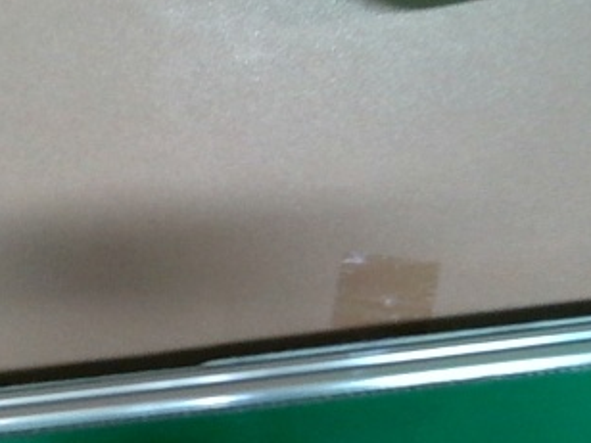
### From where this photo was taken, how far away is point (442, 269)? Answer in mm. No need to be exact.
Around 225 millimetres.

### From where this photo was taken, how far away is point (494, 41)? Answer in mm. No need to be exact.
Around 217 millimetres.

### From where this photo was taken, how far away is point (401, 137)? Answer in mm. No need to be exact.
Around 219 millimetres.

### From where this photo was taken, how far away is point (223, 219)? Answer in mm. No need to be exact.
Around 218 millimetres.

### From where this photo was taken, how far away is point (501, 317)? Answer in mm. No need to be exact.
Around 229 millimetres.

